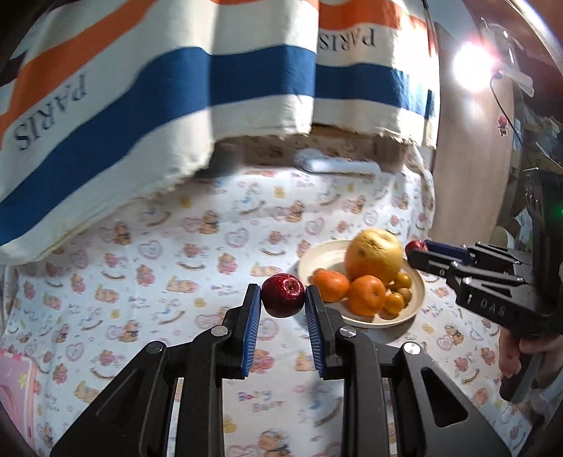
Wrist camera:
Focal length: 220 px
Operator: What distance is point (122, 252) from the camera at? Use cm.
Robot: 25.3 cm
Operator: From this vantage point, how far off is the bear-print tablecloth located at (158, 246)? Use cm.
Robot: 27.4 cm
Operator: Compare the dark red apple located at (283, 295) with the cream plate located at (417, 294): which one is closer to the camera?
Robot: the dark red apple
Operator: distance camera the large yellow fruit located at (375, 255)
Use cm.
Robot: 26.2 cm
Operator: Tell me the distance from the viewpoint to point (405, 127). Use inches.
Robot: 10.6 in
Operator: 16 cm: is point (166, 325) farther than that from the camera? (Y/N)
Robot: Y
